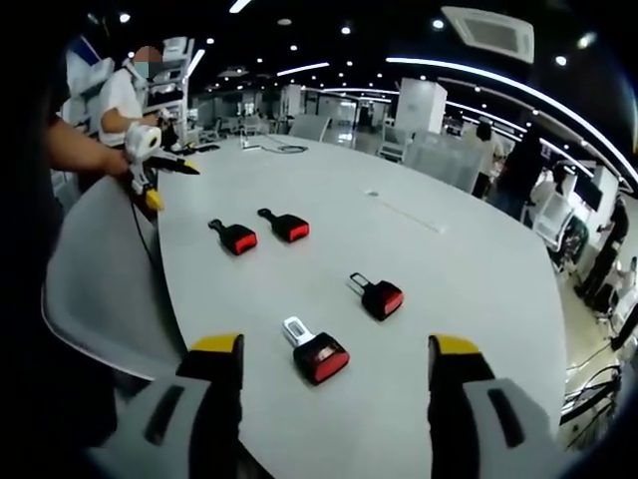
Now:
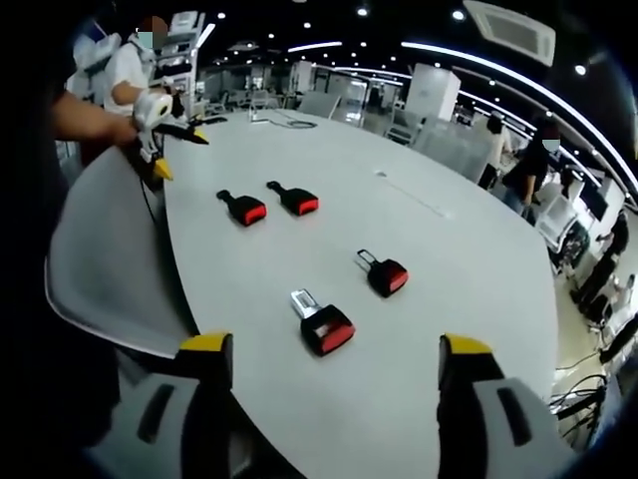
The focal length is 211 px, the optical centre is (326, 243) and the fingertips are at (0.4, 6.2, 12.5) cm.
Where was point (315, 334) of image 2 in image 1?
[308, 362]
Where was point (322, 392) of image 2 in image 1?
[318, 420]
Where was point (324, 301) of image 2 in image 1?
[317, 329]
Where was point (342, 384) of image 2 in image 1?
[338, 411]
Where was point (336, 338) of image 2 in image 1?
[330, 366]
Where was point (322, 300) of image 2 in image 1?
[315, 328]
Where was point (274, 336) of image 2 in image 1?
[267, 366]
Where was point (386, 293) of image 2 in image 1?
[381, 317]
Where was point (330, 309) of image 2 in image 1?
[323, 337]
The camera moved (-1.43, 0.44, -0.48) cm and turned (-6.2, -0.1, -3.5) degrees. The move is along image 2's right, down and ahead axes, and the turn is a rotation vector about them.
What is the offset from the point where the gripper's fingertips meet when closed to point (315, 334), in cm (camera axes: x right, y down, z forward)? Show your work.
Match in image 1: (308, 362)
Lens distortion: too large to triangulate
Depth ≈ 21.0 cm
Right of the camera ≈ -1.1 cm
Down from the camera ≈ 9.6 cm
Offset = (right, down, depth) - fingertips = (-1.1, 9.6, 21.0) - (0.4, 6.2, 12.5) = (-1.5, 3.4, 8.5) cm
Would closing now pinch that exact spot? no
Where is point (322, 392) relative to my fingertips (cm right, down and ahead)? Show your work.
Match in image 1: (318, 420)
Lens distortion: too large to triangulate
Depth ≈ 18.3 cm
Right of the camera ≈ -0.4 cm
Down from the camera ≈ 15.8 cm
Offset = (right, down, depth) - fingertips = (-0.4, 15.8, 18.3) - (0.4, 6.2, 12.5) = (-0.8, 9.6, 5.8) cm
Would closing now pinch that exact spot? no
